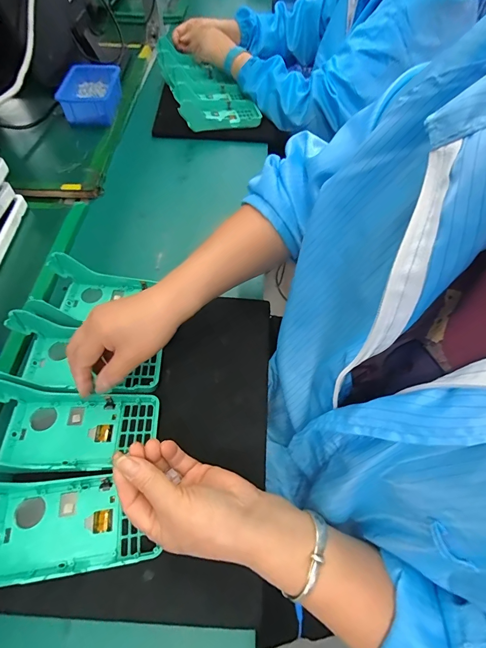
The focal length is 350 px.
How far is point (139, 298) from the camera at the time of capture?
33.2 cm

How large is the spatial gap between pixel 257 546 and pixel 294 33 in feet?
3.77

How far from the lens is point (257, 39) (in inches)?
35.33

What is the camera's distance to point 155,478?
27.2 centimetres

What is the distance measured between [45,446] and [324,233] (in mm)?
340

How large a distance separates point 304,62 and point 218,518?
110.0 centimetres

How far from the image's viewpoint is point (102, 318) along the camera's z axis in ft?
1.04

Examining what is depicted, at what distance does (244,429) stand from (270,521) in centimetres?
12.8

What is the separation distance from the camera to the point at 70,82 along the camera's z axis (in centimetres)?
68.0

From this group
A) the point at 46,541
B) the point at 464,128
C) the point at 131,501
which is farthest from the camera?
the point at 46,541

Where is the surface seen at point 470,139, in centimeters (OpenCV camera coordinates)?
(11.0, -8.9, 16.8)

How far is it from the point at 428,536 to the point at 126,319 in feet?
0.92

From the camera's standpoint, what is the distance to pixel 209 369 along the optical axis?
0.42 metres

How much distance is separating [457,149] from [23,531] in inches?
17.02

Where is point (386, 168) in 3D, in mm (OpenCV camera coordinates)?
(102, -111, 246)

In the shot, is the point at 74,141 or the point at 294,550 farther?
the point at 74,141

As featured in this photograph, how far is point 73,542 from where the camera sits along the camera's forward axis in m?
0.31

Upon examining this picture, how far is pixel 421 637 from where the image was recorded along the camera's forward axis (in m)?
0.22

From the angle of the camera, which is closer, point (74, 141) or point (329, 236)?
point (329, 236)

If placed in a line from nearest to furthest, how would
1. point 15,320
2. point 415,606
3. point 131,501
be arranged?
1. point 415,606
2. point 131,501
3. point 15,320

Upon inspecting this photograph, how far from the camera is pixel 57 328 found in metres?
0.42

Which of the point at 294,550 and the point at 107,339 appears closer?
the point at 294,550

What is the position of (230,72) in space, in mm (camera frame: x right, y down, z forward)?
(-30, -578, 793)
